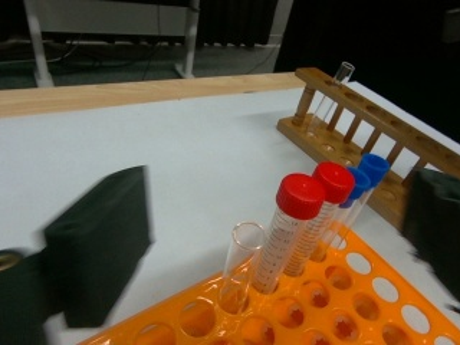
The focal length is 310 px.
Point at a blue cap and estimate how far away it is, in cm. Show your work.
Pixel: (375, 166)
Endpoints: (361, 160), (383, 177)
Span in the image = √((383 − 361)² + (177 − 160)²) = 28 px
True span ≈ 1.5 cm
Distance = focal length × true span / span in the image = 310 × 1.5 / 28 = 16.6 cm
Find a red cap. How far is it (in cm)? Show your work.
Pixel: (301, 193)
Endpoints: (280, 186), (320, 206)
Span in the image = √((320 − 280)² + (206 − 186)²) = 45 px
True span ≈ 1.9 cm
Distance = focal length × true span / span in the image = 310 × 1.9 / 45 = 13.1 cm
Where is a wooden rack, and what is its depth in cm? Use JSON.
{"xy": [331, 145], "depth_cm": 38.9}
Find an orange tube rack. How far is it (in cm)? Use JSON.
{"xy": [350, 304], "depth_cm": 18.3}
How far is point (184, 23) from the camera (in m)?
1.731
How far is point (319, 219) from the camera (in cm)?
16.1
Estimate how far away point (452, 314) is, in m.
0.254
